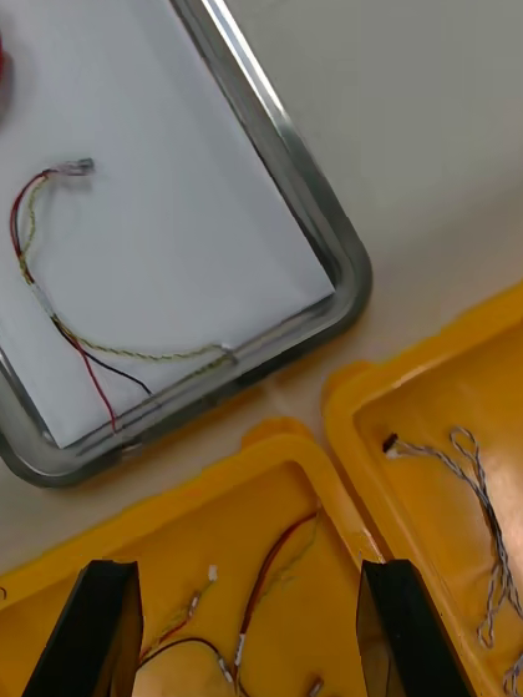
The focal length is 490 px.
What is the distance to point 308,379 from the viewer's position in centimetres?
32.6

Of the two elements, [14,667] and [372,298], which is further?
[14,667]

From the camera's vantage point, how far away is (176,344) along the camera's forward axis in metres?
0.321

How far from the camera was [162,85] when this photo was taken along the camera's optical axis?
303 mm

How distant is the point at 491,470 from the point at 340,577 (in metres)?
0.124

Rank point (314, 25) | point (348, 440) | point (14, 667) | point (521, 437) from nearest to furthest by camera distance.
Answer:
point (348, 440), point (314, 25), point (521, 437), point (14, 667)

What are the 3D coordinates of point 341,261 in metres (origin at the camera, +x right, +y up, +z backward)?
(0.048, 0.053, -0.297)

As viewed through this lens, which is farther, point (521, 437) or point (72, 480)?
point (521, 437)

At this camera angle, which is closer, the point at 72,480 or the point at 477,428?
the point at 72,480

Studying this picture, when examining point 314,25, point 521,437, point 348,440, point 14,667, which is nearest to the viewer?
point 348,440

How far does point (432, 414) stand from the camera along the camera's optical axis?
1.067 feet

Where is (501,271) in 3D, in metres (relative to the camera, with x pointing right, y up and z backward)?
(0.154, 0.050, -0.317)

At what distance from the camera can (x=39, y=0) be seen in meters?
0.297

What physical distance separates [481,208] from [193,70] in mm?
202

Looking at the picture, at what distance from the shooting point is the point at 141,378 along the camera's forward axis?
32.4cm

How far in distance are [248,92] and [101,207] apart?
116 millimetres

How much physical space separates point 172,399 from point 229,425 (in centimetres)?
4.4

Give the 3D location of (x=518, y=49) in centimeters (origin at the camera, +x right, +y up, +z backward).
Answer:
(16.0, 18.6, -30.1)

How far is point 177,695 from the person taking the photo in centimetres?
34.8

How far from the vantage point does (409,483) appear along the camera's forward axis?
1.083 ft

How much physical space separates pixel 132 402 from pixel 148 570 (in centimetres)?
11.8

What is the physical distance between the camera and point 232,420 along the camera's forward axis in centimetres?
33.0

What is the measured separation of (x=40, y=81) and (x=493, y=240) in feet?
1.005
